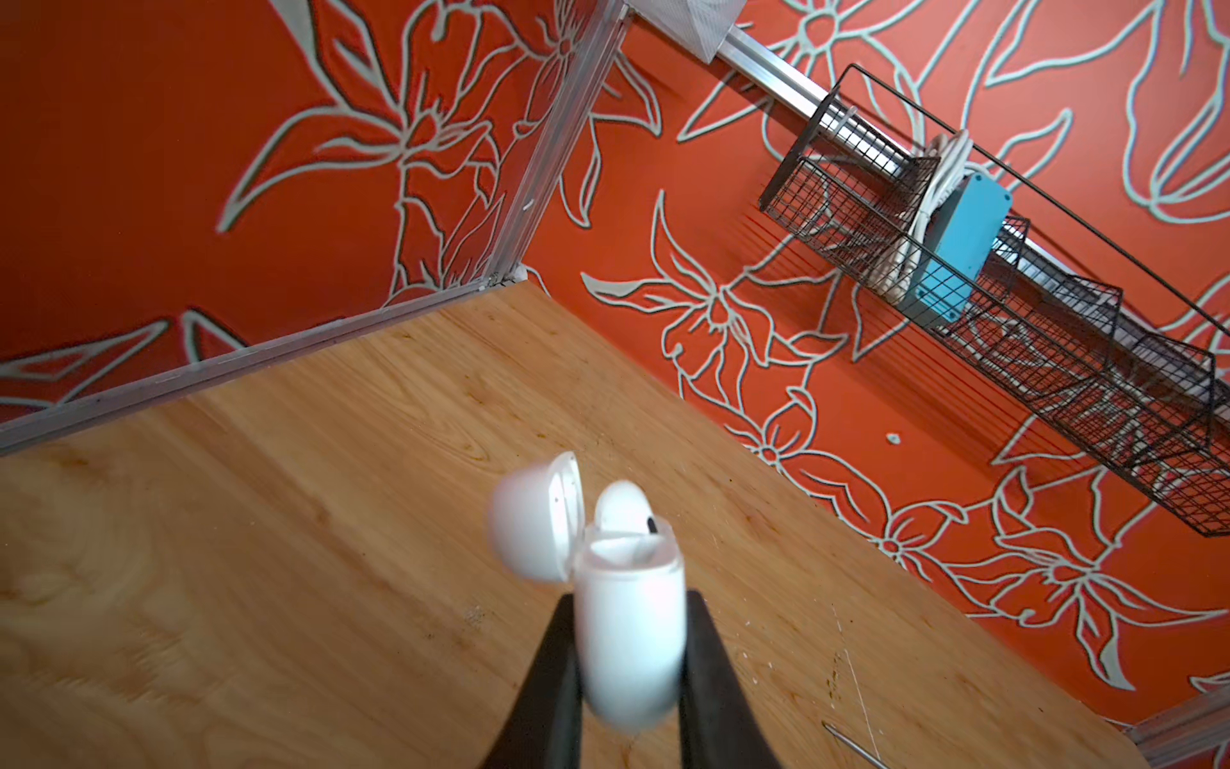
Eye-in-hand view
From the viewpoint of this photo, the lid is 8.4 centimetres away.
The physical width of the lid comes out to 1.9 centimetres.
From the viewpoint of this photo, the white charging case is 7.2 centimetres away.
